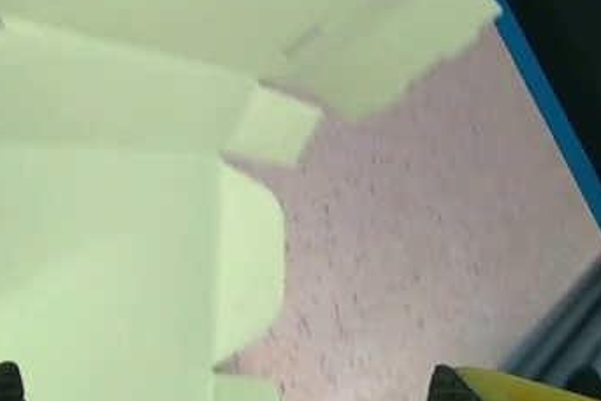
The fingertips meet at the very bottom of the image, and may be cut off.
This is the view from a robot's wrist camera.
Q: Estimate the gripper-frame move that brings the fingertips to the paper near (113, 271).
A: 1.7 inches to the left, 3.6 inches down, 5.9 inches forward
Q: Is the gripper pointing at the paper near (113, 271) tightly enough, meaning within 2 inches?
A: nope
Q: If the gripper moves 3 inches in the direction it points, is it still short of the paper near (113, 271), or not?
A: yep
